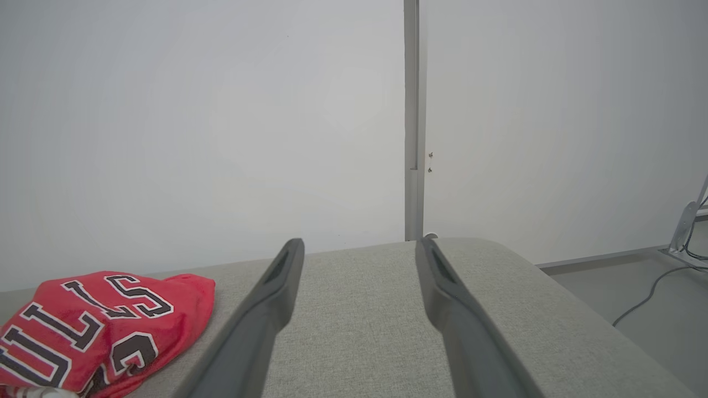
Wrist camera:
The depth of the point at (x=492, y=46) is 591 millimeters.
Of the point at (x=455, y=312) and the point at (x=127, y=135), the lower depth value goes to the point at (x=455, y=312).
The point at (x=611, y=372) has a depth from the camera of 228 millimeters.
